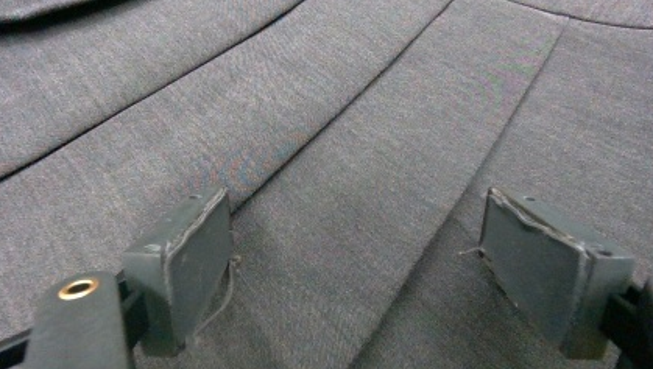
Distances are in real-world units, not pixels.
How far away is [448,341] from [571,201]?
0.06 meters

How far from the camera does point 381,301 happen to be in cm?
9.9

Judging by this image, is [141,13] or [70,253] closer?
[70,253]

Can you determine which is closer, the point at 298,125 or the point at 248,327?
the point at 248,327

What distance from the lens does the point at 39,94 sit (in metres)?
0.14

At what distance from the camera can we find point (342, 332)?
9.5cm

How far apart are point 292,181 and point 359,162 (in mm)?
25

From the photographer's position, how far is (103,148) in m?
0.13

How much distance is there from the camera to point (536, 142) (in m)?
0.13

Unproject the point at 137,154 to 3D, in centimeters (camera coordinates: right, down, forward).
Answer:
(-7.0, -1.1, 12.5)

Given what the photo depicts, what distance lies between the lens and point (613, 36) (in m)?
0.16

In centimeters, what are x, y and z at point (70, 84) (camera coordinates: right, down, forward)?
(-10.8, -4.2, 14.2)

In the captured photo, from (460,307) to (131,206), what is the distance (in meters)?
0.11

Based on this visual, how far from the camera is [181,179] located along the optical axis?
0.369 feet

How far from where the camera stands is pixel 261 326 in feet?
0.31

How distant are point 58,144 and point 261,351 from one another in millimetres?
109

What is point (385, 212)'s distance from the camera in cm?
11.3

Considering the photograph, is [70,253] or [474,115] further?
[474,115]

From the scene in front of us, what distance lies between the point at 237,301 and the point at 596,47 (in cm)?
18.8

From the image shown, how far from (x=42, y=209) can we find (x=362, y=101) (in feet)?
0.40

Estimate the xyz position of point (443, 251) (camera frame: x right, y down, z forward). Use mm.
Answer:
(36, 21, 105)
